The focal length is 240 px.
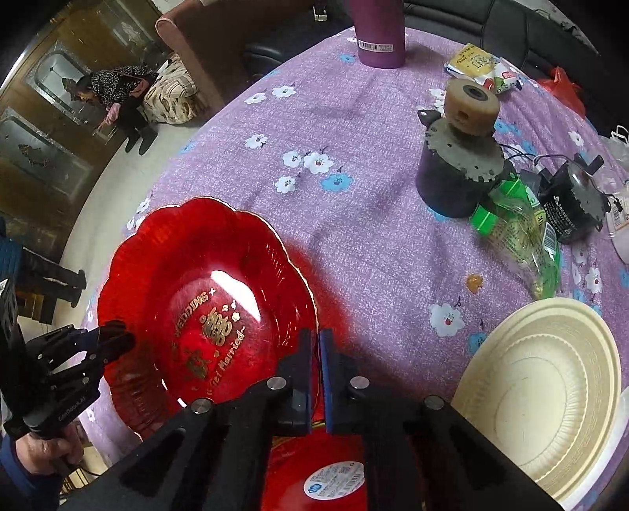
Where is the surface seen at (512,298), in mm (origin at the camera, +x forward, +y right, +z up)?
(134, 152, -20)

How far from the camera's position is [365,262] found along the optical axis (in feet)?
0.55

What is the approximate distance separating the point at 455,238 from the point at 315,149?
0.14 metres

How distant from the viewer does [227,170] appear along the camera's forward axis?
0.21m

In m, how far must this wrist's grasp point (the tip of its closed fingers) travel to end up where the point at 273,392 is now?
0.06

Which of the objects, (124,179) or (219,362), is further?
(124,179)

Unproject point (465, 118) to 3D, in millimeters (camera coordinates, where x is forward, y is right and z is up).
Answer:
(99, 91, 89)

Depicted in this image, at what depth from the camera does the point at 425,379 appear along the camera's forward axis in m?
0.14

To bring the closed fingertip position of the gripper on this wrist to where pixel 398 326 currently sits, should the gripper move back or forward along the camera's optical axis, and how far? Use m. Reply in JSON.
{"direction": "forward", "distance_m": 0.022}

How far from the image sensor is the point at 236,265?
0.17 meters

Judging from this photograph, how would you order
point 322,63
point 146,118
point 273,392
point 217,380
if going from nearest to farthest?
point 273,392
point 217,380
point 322,63
point 146,118

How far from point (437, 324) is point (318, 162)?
0.16 metres

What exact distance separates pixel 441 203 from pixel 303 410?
0.16 metres

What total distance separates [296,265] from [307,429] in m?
0.12

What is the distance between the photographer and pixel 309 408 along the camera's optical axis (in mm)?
72

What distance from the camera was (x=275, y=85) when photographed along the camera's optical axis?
0.23 m

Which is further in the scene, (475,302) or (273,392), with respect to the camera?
(475,302)

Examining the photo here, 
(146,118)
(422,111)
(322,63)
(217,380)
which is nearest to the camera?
(422,111)

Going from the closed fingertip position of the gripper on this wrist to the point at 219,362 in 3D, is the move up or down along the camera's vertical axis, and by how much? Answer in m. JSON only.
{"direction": "down", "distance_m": 0.035}

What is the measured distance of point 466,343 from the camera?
13.7cm

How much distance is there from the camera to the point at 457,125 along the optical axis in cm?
10.7

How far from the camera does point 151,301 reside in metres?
0.19

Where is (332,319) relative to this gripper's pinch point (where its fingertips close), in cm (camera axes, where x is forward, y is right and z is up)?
(3.3, 1.4, 0.3)

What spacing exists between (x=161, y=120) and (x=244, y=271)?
2.23m

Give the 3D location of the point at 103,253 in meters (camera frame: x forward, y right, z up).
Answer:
(1.384, -1.635, 0.139)

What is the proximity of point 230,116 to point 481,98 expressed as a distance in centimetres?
25.0

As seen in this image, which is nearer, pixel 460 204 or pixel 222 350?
pixel 460 204
